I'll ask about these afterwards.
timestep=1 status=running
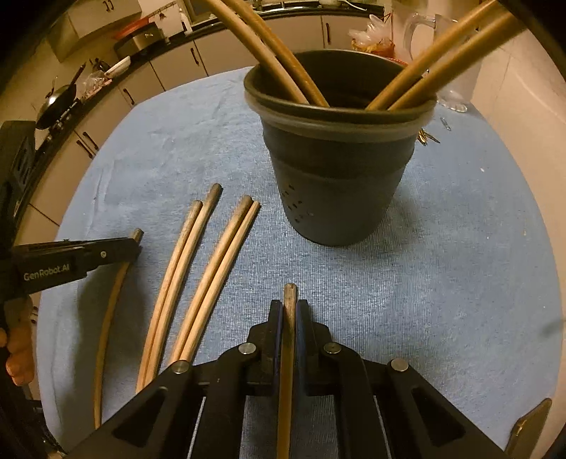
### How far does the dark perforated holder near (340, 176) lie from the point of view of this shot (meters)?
It's roughly 0.079 m from the lens.

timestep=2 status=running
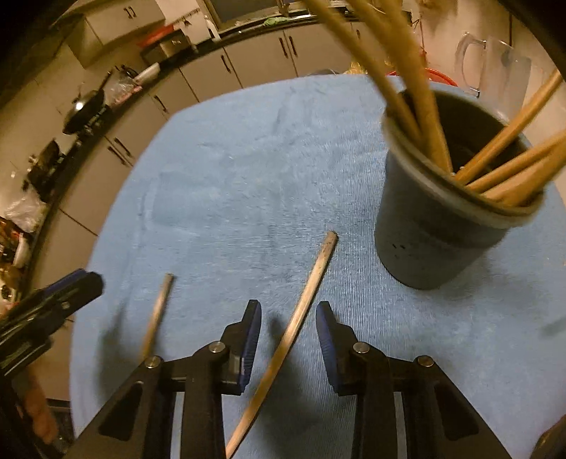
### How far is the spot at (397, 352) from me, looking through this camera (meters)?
Around 0.112 m.

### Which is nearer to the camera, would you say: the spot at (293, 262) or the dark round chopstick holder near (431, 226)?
The dark round chopstick holder near (431, 226) is the nearer one.

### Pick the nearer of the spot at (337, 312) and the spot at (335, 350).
Going with the spot at (335, 350).

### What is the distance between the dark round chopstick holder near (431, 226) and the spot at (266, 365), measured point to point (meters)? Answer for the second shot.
About 0.123 m.

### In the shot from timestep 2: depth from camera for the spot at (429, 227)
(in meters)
0.071 m from the camera.

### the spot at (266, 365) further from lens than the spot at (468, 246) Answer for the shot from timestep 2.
yes

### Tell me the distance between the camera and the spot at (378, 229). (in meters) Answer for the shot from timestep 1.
Depth: 0.140 m.

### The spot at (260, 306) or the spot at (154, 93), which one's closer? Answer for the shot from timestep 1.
The nearer one is the spot at (260, 306).

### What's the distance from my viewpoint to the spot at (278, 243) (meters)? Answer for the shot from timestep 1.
Its depth is about 0.145 m.

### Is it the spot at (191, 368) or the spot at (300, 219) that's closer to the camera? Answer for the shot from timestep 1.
the spot at (191, 368)

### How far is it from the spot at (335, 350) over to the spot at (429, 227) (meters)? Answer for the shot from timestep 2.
Approximately 0.061 m.

